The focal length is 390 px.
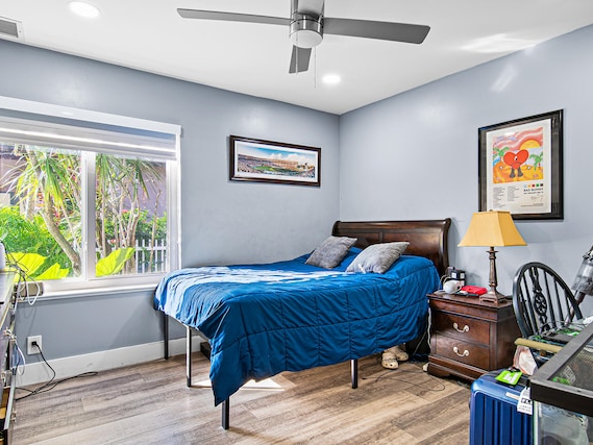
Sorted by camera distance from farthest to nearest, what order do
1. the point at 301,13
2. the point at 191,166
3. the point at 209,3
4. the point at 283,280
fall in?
the point at 191,166
the point at 283,280
the point at 209,3
the point at 301,13

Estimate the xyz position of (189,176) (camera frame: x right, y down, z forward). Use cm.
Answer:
(-99, -42, 358)

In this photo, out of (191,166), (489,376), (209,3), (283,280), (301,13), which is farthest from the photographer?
(191,166)

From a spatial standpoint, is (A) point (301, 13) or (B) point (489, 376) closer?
(B) point (489, 376)

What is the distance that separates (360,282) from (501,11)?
1970mm

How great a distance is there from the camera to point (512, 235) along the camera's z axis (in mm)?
2630

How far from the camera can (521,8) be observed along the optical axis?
7.65ft

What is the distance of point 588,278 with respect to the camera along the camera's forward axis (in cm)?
235

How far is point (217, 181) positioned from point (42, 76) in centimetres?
156

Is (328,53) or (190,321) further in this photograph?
(328,53)

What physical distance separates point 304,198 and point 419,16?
2.28 metres

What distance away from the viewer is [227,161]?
12.5 ft

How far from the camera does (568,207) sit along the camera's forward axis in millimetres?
2639

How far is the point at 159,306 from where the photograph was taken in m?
3.17

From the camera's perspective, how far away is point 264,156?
13.2ft

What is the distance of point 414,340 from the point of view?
3405 millimetres

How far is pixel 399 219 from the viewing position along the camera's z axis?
12.7 ft

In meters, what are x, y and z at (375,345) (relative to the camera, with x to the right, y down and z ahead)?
(0.56, 0.87, 2.74)

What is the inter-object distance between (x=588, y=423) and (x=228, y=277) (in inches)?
98.0

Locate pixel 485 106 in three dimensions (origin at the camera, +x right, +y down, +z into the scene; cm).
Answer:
(157, -96, 317)

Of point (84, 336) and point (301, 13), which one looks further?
point (84, 336)

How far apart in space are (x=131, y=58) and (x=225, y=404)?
2662 millimetres

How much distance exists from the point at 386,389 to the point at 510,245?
1303 mm
